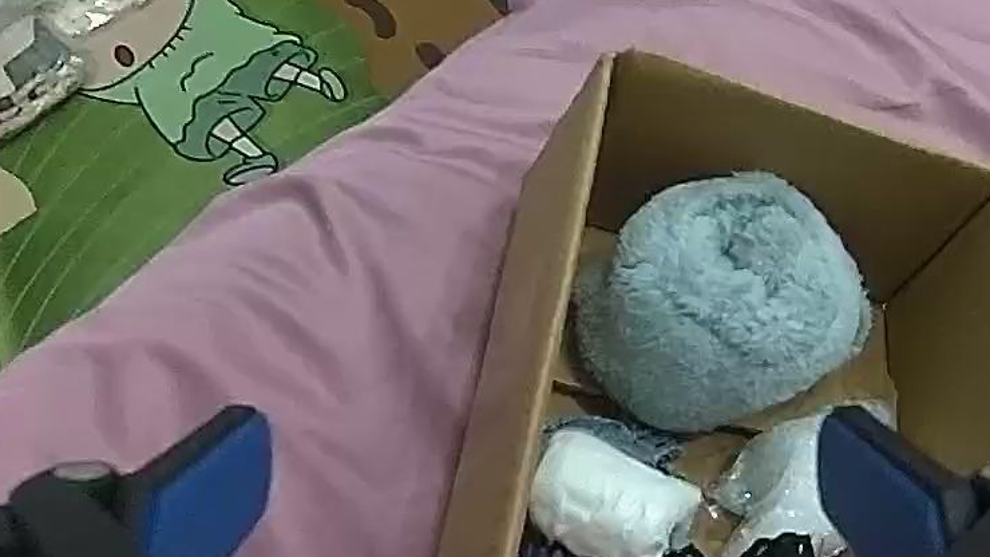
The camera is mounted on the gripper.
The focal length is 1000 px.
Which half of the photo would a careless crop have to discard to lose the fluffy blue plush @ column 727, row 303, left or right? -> Right
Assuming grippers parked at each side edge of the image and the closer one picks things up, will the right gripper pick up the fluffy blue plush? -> Yes
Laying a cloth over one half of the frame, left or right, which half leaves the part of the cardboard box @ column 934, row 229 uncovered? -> Left
